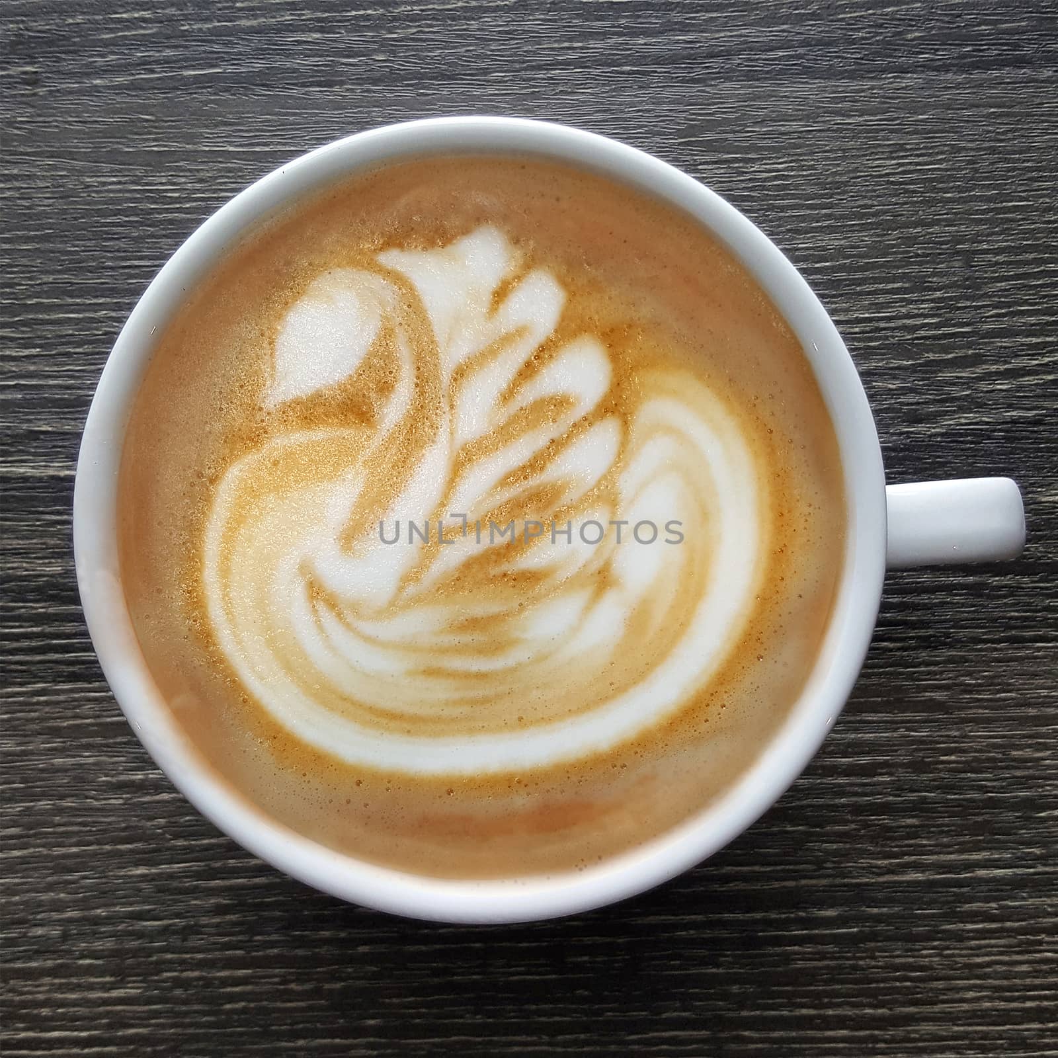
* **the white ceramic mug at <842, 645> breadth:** 103 millimeters
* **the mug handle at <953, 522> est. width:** 10 millimeters
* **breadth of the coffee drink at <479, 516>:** 94 millimeters
